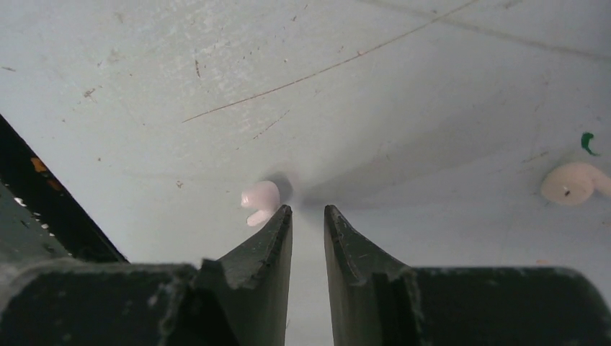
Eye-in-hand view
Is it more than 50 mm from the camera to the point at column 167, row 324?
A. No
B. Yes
A.
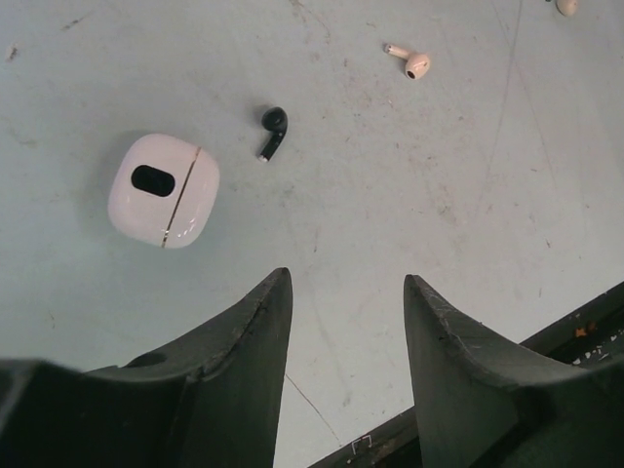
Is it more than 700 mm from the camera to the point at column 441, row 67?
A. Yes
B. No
B.
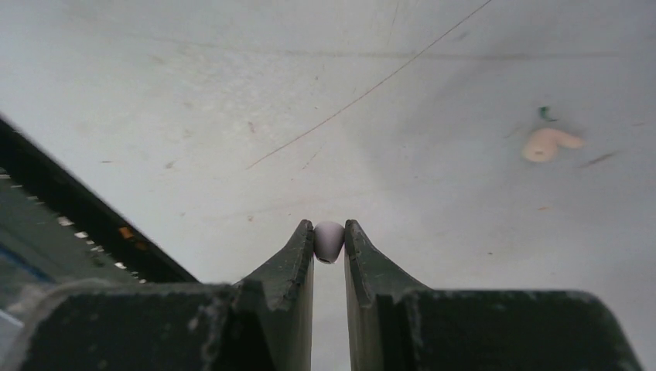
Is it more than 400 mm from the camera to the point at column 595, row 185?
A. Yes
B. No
B.
